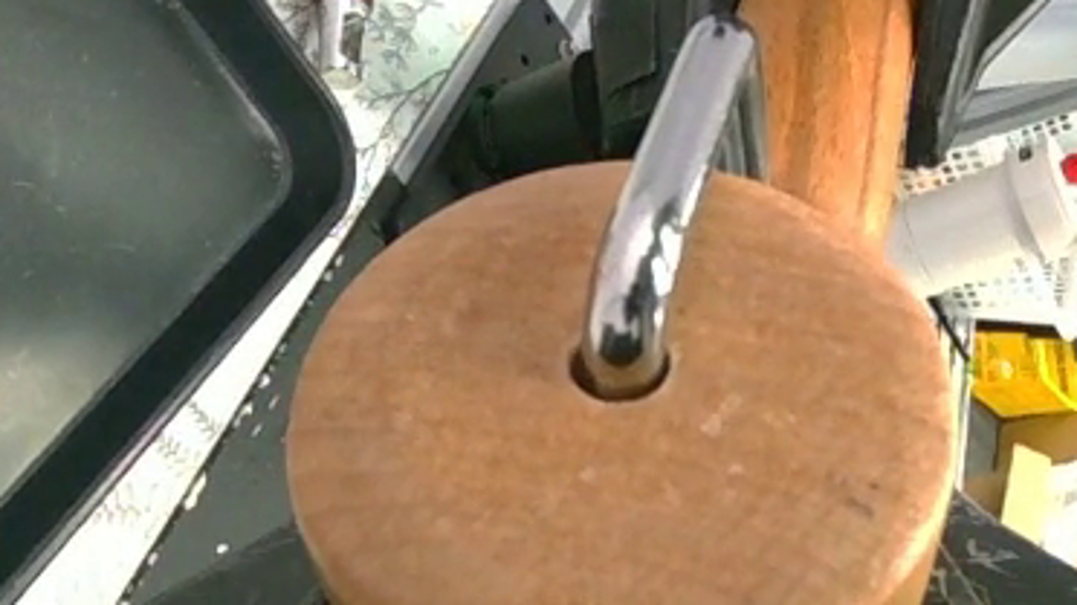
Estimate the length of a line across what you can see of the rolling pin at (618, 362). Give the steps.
Actual span ≈ 3.9 cm
Opposite edges: (304, 364), (941, 361)
Span in the image = √((941 − 304)² + (364 − 361)²) = 637 px
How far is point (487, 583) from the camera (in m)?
0.066
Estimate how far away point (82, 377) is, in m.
0.400
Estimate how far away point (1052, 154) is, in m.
0.907
